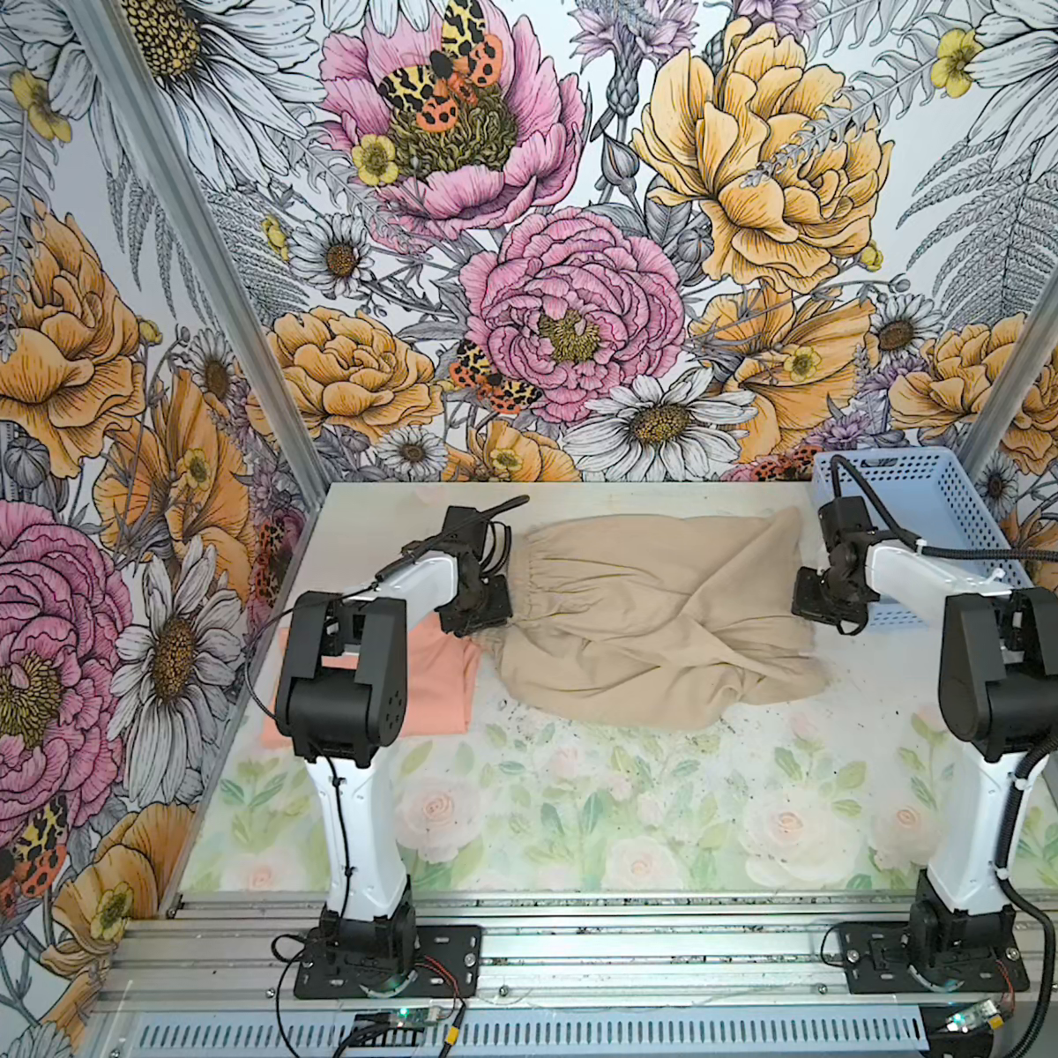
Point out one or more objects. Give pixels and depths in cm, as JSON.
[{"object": "aluminium rail frame", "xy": [175, 949], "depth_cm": 81.0}, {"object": "green circuit board", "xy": [413, 1016], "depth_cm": 72.2}, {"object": "white vented cable duct", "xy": [533, 1034], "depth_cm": 71.8}]
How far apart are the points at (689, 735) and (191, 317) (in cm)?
88.7
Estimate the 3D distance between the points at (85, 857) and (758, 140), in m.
1.14
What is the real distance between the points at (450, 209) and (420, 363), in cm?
25.8
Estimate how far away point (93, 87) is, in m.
0.73
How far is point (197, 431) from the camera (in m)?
0.91
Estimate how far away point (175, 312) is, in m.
0.87
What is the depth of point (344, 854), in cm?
61.1
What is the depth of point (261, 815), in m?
0.86
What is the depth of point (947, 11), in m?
0.74
